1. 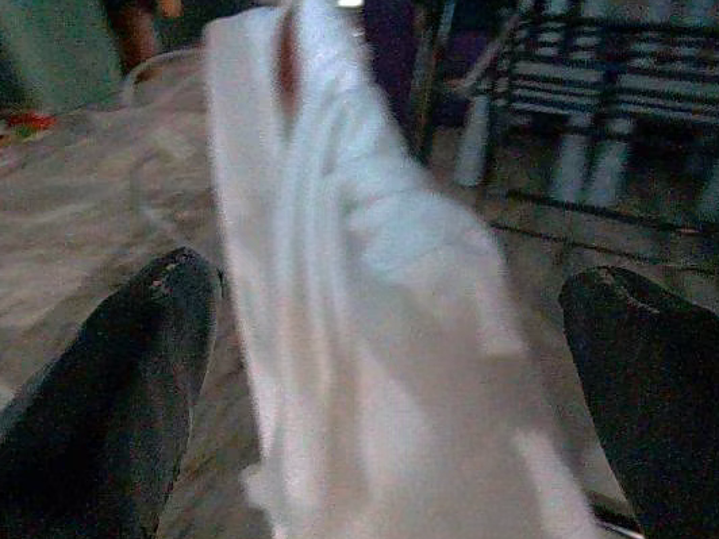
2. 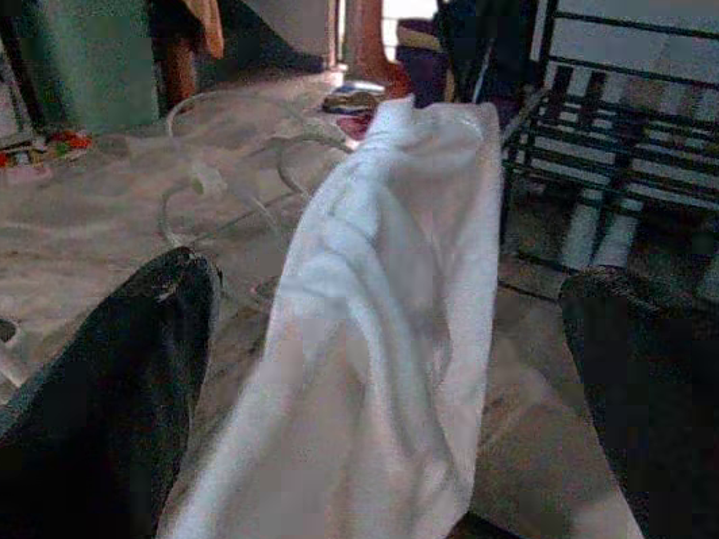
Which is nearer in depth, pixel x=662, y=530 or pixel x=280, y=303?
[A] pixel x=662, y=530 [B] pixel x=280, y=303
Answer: A
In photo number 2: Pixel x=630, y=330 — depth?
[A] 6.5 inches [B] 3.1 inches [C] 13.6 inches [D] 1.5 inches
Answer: B
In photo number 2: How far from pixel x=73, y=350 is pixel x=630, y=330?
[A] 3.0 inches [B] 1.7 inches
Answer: A
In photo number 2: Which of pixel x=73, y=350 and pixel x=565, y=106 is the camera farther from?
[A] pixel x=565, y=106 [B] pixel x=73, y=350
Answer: A
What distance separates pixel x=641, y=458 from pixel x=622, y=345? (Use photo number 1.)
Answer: 0.6 inches.
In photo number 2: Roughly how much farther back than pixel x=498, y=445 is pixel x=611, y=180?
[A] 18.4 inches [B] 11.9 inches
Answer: B
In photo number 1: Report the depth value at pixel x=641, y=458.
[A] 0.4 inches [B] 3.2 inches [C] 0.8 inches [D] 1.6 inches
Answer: B
